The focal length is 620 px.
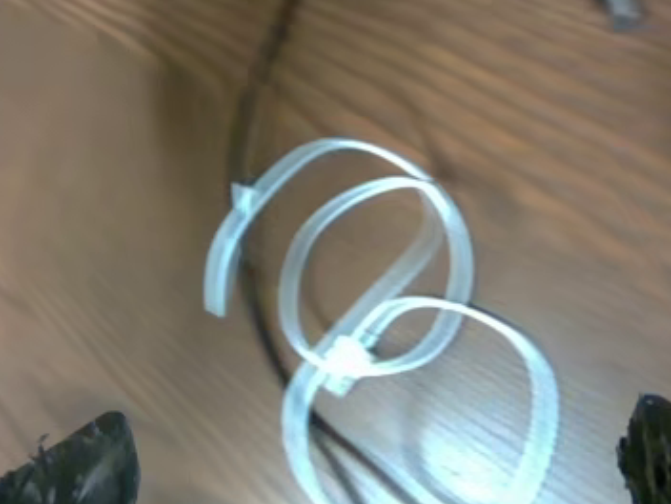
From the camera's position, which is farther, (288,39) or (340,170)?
(288,39)

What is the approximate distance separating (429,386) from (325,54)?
17.9 cm

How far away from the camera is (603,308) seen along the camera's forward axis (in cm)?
24.4

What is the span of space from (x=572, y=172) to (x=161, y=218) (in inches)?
9.19

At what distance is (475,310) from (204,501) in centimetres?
17.8

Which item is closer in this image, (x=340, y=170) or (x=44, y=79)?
(x=340, y=170)

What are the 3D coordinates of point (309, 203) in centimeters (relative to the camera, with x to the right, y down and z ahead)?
(-1.3, -2.5, 32.0)

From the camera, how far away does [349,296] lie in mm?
302

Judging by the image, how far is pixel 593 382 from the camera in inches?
9.53

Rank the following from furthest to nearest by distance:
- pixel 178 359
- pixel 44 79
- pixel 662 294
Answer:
pixel 44 79 → pixel 178 359 → pixel 662 294

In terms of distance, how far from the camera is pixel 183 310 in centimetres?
35.3

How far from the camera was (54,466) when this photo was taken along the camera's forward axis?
8.2 centimetres

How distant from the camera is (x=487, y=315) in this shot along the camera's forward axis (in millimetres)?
267

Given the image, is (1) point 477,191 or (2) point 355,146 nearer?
(1) point 477,191

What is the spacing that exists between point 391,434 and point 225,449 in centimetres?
9.6

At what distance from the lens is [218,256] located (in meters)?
0.345

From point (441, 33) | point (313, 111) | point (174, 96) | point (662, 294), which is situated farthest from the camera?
point (174, 96)

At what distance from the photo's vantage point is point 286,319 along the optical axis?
1.043 ft

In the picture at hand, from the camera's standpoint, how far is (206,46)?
0.371 m

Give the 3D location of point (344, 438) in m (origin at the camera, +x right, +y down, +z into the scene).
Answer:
(0.004, 0.088, 0.294)

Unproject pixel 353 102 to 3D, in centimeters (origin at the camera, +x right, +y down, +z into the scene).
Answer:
(0.9, -7.6, 31.4)

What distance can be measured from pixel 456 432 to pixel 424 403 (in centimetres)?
1.9

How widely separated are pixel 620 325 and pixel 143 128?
29.4 cm
